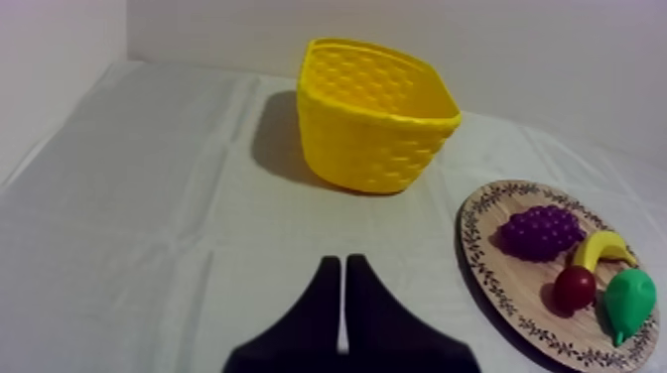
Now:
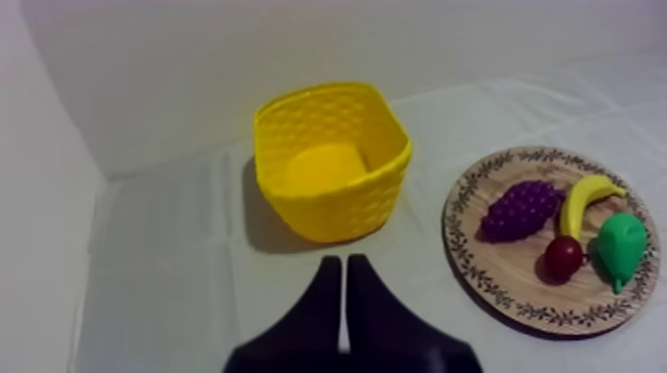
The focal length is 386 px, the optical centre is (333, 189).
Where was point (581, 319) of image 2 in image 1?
[579, 356]
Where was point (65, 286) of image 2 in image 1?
[37, 118]
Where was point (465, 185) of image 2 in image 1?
[488, 192]
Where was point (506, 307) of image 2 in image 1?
[509, 313]
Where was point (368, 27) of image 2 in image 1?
[443, 24]
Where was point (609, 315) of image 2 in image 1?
[607, 364]
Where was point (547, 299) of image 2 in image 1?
[549, 324]
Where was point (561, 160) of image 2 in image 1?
[581, 212]
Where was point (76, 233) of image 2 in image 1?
[75, 81]
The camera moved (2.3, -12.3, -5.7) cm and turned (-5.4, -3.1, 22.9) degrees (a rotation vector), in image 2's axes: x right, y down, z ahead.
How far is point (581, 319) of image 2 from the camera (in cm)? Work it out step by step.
Match in image 1: (579, 356)
Lens distortion: too large to triangulate
Estimated depth: about 35.7 cm
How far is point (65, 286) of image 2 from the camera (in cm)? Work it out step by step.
Match in image 1: (37, 118)
Lens distortion: too large to triangulate
Estimated depth: about 46.7 cm
